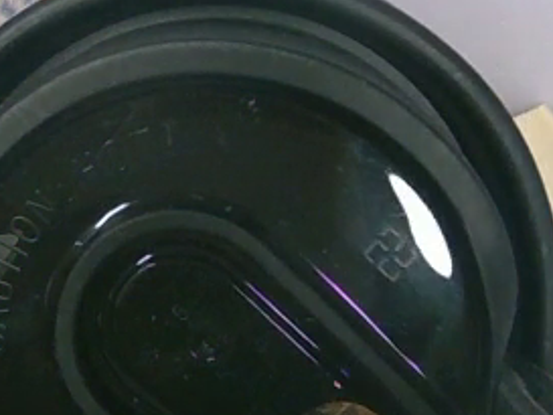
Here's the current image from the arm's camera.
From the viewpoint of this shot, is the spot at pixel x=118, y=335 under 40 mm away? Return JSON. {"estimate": false}
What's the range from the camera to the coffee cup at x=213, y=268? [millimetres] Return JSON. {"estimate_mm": 90}
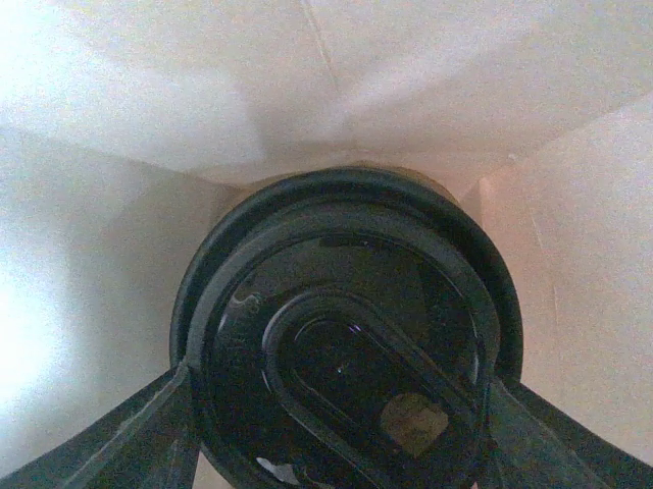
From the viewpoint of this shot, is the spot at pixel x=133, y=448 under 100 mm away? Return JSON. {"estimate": true}
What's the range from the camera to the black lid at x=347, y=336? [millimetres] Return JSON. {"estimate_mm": 89}
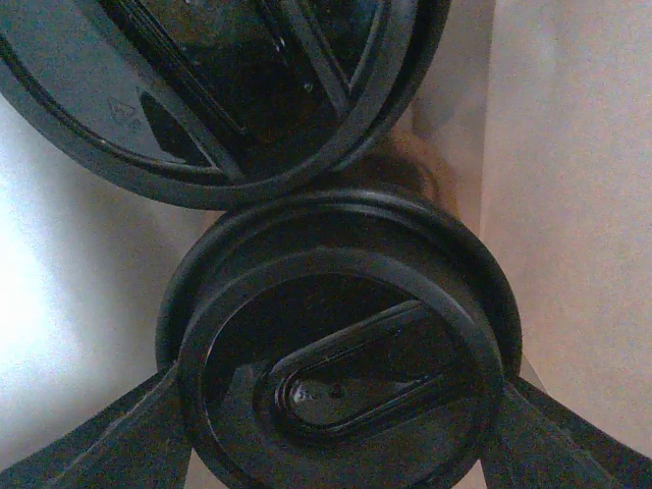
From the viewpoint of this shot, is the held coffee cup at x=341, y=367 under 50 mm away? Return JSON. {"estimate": false}
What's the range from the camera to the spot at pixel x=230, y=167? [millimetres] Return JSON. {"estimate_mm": 84}
